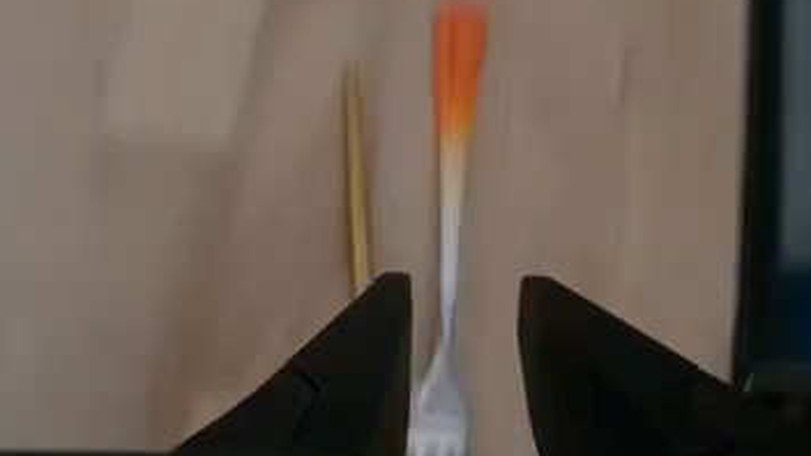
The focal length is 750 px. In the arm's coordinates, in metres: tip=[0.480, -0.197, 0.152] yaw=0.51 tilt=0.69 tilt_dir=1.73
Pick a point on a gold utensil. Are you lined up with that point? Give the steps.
Gold utensil: pixel (355, 180)
Spot straight below the gripper: (314, 372)
Gap right in the image ~ 0.013 m
Gap up in the image ~ 0.067 m
Image right, in the arm's axes = (cos(yaw), sin(yaw)) = (cos(0.51), sin(0.51)) = (0.873, 0.488)
Image up, in the arm's axes = (-sin(yaw), cos(yaw)) = (-0.488, 0.873)
Move = gap right * image right + gap up * image up = 0.013 * (0.873, 0.488) + 0.067 * (-0.488, 0.873) = (-0.021, 0.065) m
Goal = tip + move = (0.480, -0.197) + (-0.021, 0.065) = (0.459, -0.132) m
Length of the move = sqrt((-0.021)**2 + 0.065**2) = 0.068 m
Lined up (within 0.02 m)? 0.068 >= 0.02, so no
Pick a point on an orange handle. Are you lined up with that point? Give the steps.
Orange handle: pixel (450, 203)
Spot straight below the gripper: (314, 372)
Gap right in the image ~ 0.048 m
Gap up in the image ~ 0.061 m
Image right, in the arm's axes = (cos(yaw), sin(yaw)) = (cos(0.51), sin(0.51)) = (0.873, 0.488)
Image up, in the arm's axes = (-sin(yaw), cos(yaw)) = (-0.488, 0.873)
Move = gap right * image right + gap up * image up = 0.048 * (0.873, 0.488) + 0.061 * (-0.488, 0.873) = (0.012, 0.077) m
Goal = tip + move = (0.480, -0.197) + (0.012, 0.077) = (0.492, -0.120) m
Length of the move = sqrt(0.012**2 + 0.077**2) = 0.078 m
Lined up (within 0.02 m)? 0.078 >= 0.02, so no
